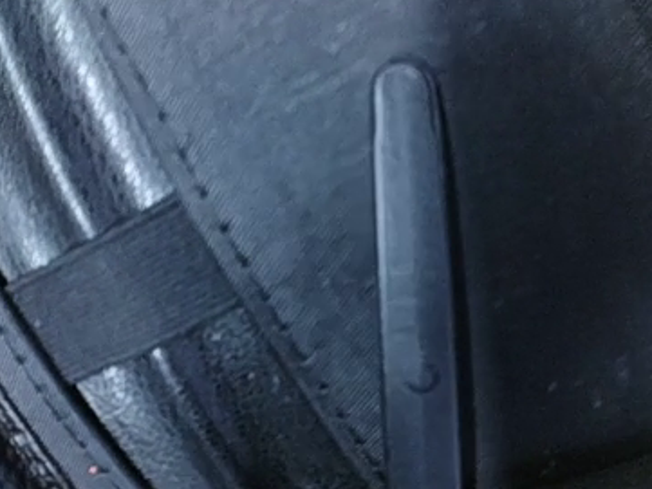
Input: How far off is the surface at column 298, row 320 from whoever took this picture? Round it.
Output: Looks like 8cm.
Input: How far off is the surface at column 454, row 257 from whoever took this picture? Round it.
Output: Looks like 7cm.
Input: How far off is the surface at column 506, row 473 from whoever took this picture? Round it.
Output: Looks like 8cm.
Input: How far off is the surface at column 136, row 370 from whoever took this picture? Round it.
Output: Looks like 8cm.
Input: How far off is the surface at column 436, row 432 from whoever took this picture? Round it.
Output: Looks like 8cm.
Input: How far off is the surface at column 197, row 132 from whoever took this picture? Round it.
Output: Looks like 8cm.
